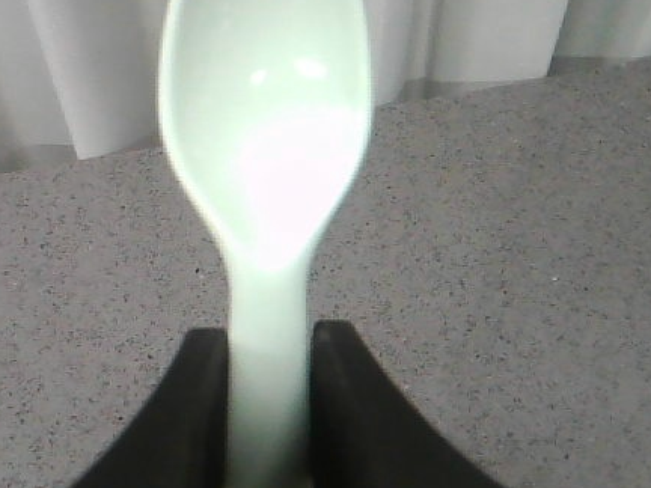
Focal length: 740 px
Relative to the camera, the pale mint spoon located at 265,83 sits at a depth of thirteen centimetres.
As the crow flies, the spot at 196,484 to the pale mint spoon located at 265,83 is seven centimetres.
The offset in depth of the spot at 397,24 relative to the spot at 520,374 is eleven centimetres.
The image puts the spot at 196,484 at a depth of eight centimetres.
